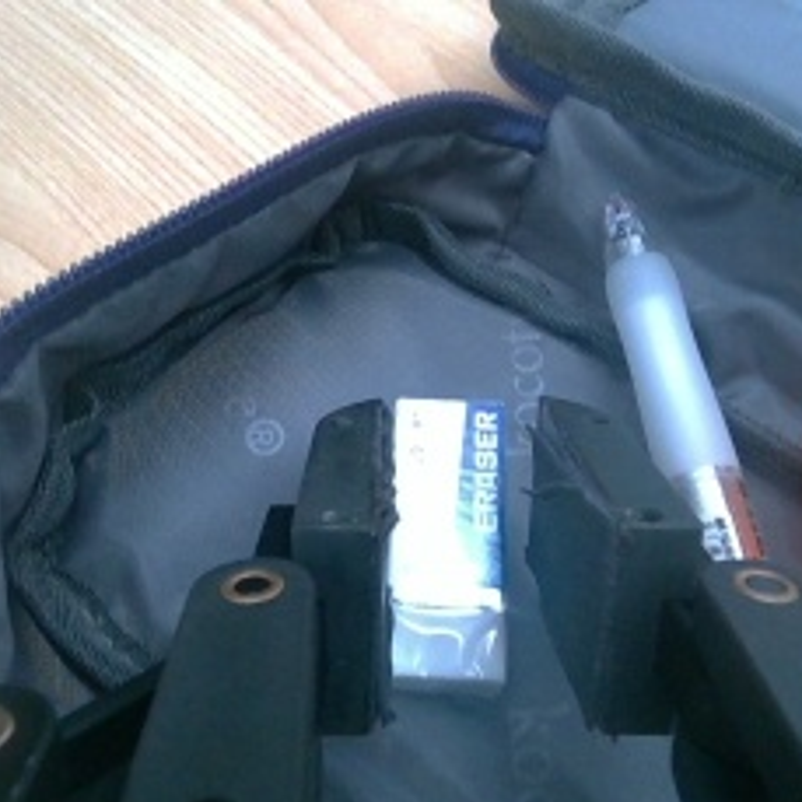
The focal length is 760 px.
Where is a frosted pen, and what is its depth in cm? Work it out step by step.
Pixel: (691, 446)
Endpoints: (634, 394), (704, 371)
Span in the image = √((704 - 634)² + (394 - 371)²) = 74 px
Actual span ≈ 1.1 cm
Distance from the camera = focal length × actual span / span in the image = 760 × 1.1 / 74 = 11.3 cm
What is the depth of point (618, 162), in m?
0.139
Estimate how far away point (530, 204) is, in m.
0.148
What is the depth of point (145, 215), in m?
0.169
